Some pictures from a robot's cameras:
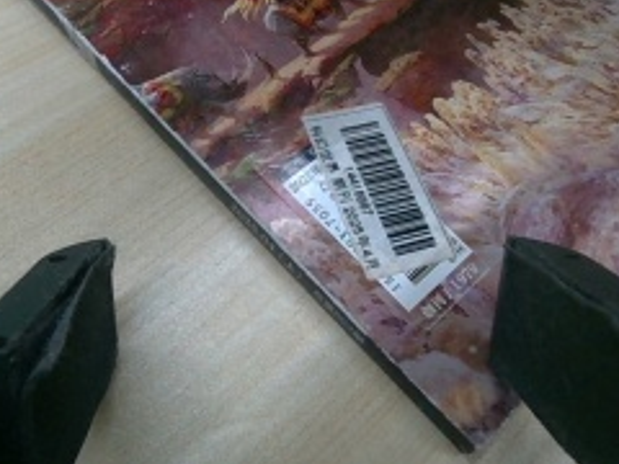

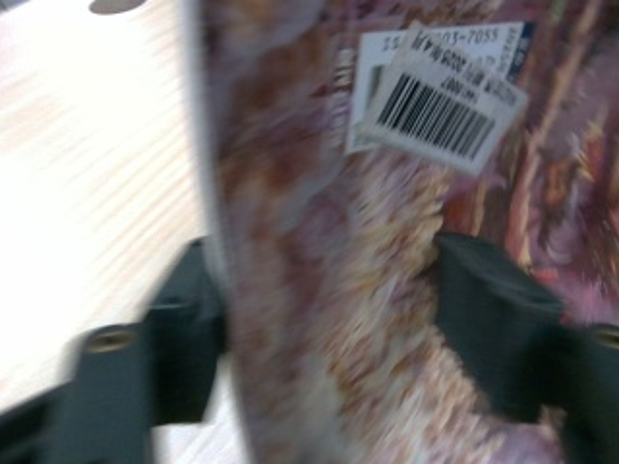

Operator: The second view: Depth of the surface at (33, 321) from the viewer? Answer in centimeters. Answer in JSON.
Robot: {"answer_cm": 15.9}
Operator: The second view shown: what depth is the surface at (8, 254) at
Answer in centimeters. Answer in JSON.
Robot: {"answer_cm": 18.2}
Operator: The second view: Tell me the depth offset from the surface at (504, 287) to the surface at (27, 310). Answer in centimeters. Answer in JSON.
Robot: {"answer_cm": 9.1}
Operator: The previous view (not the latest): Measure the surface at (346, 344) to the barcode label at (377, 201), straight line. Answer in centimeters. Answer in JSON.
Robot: {"answer_cm": 3.0}
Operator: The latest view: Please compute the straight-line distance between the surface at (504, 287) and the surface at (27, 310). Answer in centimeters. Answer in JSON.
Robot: {"answer_cm": 17.2}
